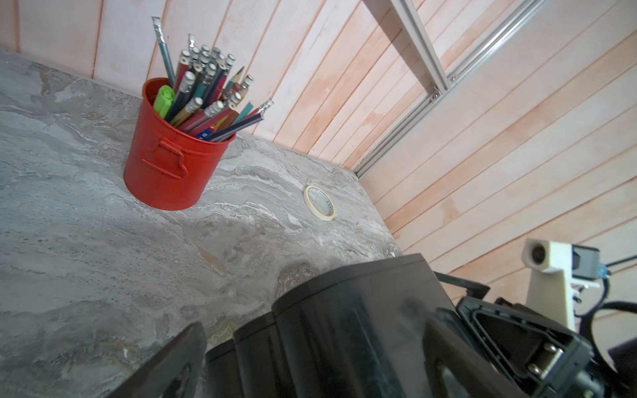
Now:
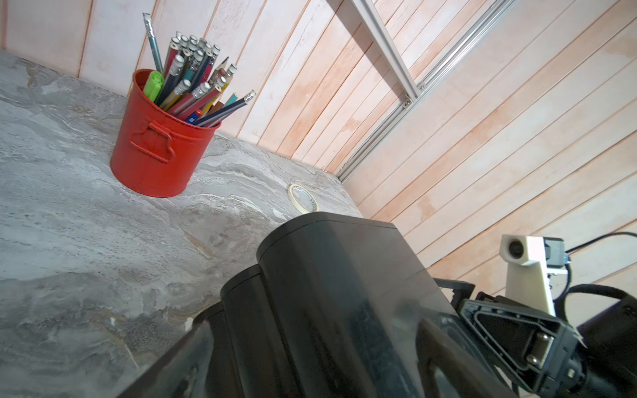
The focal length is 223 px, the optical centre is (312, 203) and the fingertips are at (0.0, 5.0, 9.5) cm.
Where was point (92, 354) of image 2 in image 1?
[105, 390]
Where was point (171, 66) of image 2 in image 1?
[181, 83]
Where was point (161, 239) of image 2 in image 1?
[175, 257]
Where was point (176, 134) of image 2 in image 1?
[188, 150]
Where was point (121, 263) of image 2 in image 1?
[134, 288]
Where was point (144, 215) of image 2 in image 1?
[158, 231]
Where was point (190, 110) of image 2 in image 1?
[202, 127]
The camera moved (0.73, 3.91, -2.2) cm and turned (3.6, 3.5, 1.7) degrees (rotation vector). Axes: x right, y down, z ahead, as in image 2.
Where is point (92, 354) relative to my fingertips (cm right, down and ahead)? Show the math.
Same point in image 1: (105, 390)
Lens distortion: small
With the camera's turn undone = (105, 390) rotated by (-3.6, -3.5, -1.7) degrees = (71, 436)
Parallax in y = 436 - 354 = 82 px
Pixels from centre = 436 - 203 = 233 px
Depth = (focal length × move down - pixels from centre × move ahead) / parallax = (223 × 3.91 - 233 × (-2.2)) / 82 = (871.93 - (-512.6)) / 82 = 1384.53 / 82 = 16.9 cm
Right of the camera ≈ -16.8 cm
Down from the camera ≈ 10.7 cm
Offset = (right, down, depth) - fingertips = (-16.8, 10.7, 16.9) - (0.0, 5.0, 9.5) = (-16.8, 5.7, 7.4) cm
Is that point where the fingertips would close? no
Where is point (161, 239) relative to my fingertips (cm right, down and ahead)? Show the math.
Same point in image 1: (175, 257)
Lens distortion: small
With the camera's turn undone = (175, 257) rotated by (-3.6, -3.5, -1.7) degrees = (155, 279)
Parallax in y = 279 - 239 = 40 px
Pixels from centre = 279 - 203 = 76 px
Depth = (focal length × move down - pixels from centre × move ahead) / parallax = (223 × 3.91 - 76 × (-2.2)) / 40 = (871.93 - (-167.2)) / 40 = 1039.13 / 40 = 26.0 cm
Right of the camera ≈ -17.6 cm
Down from the camera ≈ 3.9 cm
Offset = (right, down, depth) - fingertips = (-17.6, 3.9, 26.0) - (0.0, 5.0, 9.5) = (-17.6, -1.1, 16.5) cm
Is that point where the fingertips would close? no
